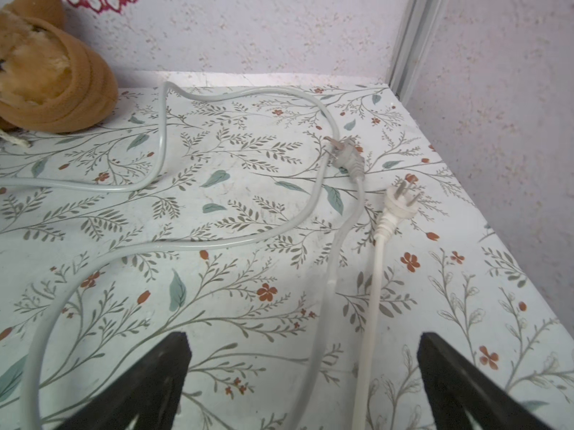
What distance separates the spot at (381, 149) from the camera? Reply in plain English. About 11.9 inches from the camera.
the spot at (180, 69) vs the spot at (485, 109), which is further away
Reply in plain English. The spot at (180, 69) is farther.
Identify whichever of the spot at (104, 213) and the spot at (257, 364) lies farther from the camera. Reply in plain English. Probably the spot at (104, 213).
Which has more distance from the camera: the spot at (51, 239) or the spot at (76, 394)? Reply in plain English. It would be the spot at (51, 239).
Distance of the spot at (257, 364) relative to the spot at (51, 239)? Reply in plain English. Looks like 8.2 inches.
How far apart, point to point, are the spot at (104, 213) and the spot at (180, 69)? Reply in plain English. ~11.2 inches
